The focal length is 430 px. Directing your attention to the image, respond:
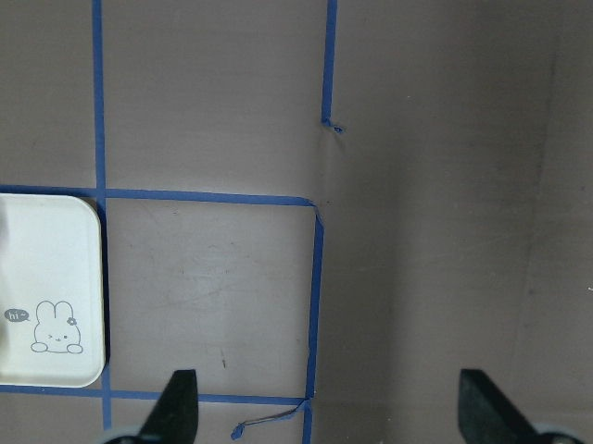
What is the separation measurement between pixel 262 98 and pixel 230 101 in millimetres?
34

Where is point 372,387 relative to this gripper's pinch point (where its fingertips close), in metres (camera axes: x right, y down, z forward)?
(0.075, 0.136, 0.347)

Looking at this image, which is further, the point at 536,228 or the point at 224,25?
the point at 536,228

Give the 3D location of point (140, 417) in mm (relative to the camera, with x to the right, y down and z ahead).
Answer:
(-189, 232, 513)

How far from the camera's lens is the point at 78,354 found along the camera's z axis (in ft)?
1.628

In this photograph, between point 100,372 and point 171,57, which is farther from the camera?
point 100,372

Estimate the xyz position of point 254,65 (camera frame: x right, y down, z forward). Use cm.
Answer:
(-4.6, -16.5, 44.6)

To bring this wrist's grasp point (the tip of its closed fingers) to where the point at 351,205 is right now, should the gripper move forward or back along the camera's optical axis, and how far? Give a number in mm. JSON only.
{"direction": "forward", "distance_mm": 311}

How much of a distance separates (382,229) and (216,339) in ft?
0.745

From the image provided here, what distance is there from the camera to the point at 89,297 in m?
0.485

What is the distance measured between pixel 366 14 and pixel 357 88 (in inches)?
2.89

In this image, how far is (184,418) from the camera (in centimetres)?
12.8

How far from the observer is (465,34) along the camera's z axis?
442 millimetres

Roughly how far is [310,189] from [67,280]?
292 millimetres

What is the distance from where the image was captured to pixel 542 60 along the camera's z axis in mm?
447

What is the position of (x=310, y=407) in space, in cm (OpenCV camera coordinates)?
(1.4, 21.9, 51.1)

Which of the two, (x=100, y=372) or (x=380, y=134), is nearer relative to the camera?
(x=380, y=134)

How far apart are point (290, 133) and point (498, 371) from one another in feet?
1.204

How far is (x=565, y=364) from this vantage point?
504 millimetres

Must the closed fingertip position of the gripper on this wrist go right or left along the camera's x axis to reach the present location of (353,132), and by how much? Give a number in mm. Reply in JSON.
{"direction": "right", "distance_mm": 46}

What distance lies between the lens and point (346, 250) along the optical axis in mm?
479

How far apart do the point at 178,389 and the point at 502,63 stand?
459mm

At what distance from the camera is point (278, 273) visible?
48.4cm

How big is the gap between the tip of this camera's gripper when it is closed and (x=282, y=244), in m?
0.321

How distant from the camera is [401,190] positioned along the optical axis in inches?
18.44
